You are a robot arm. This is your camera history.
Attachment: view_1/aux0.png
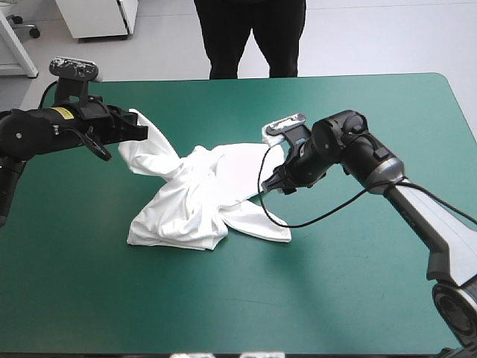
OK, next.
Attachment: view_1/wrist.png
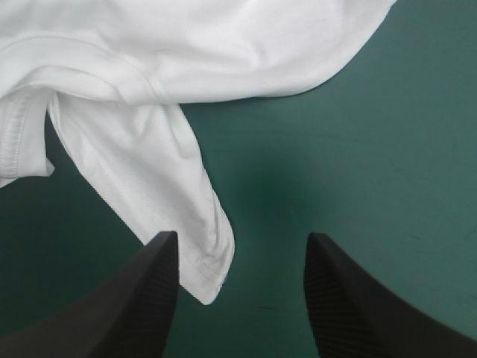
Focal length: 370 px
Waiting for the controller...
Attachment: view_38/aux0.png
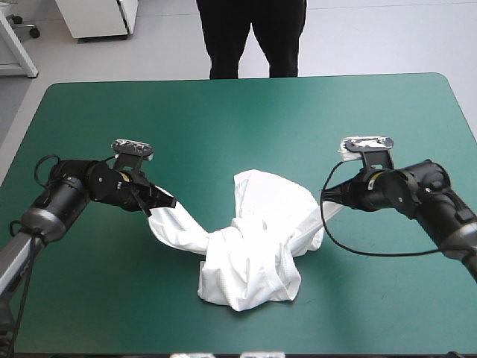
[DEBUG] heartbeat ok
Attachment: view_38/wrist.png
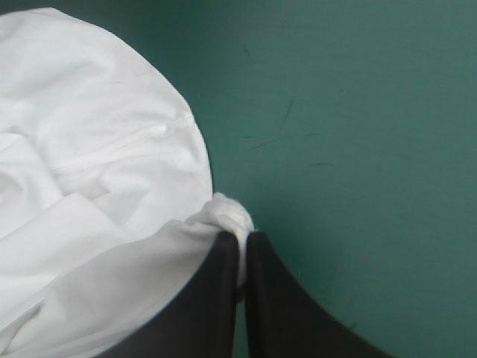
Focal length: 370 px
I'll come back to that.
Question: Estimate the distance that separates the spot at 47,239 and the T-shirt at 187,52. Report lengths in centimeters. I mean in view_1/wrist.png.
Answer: About 16.4 centimetres apart.

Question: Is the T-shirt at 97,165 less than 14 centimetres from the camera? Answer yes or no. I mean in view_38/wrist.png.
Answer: No

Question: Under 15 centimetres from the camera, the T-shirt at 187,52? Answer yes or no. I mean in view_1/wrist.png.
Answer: No

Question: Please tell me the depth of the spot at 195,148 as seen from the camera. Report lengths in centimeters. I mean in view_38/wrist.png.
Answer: Maybe 26.6 centimetres.

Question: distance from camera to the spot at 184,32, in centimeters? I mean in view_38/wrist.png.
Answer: Roughly 28.8 centimetres from the viewpoint.

